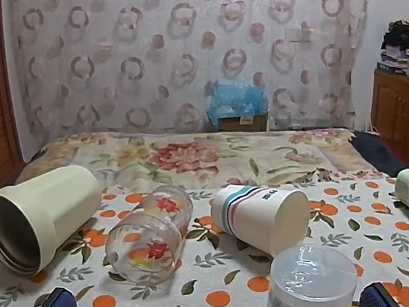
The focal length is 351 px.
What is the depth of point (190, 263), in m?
0.345
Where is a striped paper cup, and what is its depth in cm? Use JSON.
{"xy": [259, 218], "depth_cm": 32.4}
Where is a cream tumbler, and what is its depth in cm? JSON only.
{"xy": [37, 218], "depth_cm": 29.2}
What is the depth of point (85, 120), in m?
2.181
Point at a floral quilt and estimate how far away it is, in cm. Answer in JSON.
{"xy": [219, 155], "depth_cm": 135.5}
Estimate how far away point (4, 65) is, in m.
1.121
